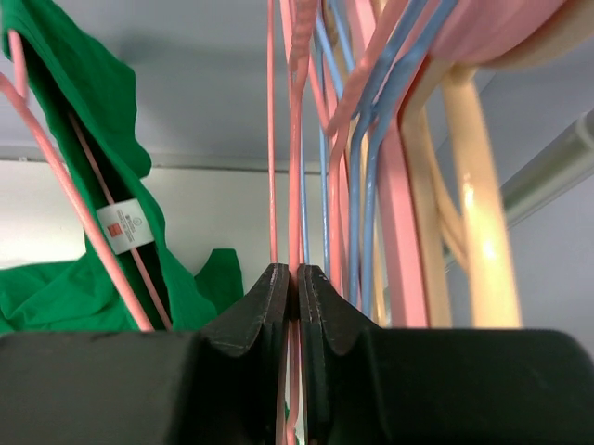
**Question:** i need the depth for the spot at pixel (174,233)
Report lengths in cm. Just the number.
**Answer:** 55.9

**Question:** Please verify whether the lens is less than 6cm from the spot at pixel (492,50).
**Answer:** Nope

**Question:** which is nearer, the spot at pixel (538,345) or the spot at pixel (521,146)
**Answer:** spot at pixel (538,345)

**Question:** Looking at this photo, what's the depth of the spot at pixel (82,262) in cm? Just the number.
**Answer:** 50.9

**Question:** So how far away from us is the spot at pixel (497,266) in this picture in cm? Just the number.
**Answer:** 9.4

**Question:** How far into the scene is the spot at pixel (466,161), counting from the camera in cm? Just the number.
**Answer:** 10.3

